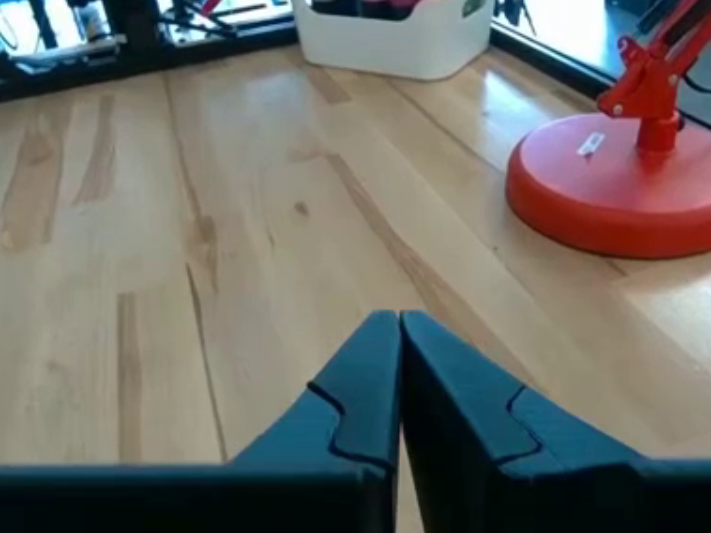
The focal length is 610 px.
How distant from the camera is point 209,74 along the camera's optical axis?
0.669 metres

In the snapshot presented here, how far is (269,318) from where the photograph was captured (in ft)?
1.107

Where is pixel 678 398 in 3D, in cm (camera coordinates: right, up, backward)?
(14.1, -5.8, -27.0)

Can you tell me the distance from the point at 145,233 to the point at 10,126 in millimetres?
296

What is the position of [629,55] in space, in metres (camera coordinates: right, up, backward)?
(0.165, 0.127, -0.360)

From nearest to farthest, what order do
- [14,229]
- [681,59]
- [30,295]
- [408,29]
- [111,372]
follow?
1. [111,372]
2. [681,59]
3. [30,295]
4. [14,229]
5. [408,29]

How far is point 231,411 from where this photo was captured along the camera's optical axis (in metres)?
0.288

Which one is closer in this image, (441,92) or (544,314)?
(544,314)

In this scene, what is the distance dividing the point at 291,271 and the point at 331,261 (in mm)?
25

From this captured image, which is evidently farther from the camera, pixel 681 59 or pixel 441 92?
pixel 441 92

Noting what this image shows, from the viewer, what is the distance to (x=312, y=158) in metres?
0.483

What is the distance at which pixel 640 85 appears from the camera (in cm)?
35.8

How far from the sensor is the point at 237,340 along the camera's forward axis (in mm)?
326

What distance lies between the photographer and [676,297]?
320 mm

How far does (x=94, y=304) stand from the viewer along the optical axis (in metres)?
0.361

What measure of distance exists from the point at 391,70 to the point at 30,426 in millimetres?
452

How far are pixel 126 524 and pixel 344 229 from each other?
1.195 ft
